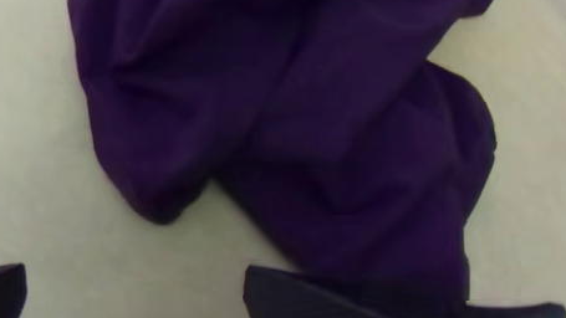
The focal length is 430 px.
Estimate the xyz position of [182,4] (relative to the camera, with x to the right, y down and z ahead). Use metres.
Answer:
(-0.031, -0.052, 0.133)

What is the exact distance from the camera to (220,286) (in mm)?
173

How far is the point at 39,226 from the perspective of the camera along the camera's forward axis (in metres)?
0.159

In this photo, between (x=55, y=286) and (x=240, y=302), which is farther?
(x=240, y=302)

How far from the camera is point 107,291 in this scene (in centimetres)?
15.7

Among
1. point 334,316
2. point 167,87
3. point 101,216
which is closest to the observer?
point 334,316

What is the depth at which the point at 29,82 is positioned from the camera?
0.188 meters

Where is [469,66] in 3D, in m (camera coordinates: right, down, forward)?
(0.146, -0.066, 0.298)

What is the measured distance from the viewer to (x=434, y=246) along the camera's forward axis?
6.29 inches

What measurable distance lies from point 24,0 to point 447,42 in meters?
0.294

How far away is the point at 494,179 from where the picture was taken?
25.3cm

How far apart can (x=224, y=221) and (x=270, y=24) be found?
88mm

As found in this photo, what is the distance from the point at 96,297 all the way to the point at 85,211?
0.038m

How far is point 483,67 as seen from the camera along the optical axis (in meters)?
0.304

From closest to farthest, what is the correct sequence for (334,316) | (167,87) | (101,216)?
(334,316)
(167,87)
(101,216)

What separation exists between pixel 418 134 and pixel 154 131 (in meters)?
0.097

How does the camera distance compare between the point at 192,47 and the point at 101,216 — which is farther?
the point at 101,216

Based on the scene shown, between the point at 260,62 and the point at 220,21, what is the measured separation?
2.0 cm

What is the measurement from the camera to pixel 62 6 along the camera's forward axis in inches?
8.56

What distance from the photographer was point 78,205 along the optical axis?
6.65 inches

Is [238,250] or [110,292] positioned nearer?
[110,292]

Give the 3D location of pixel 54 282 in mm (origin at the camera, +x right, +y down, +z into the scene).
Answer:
(-90, 52, 151)

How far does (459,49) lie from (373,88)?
7.85 inches
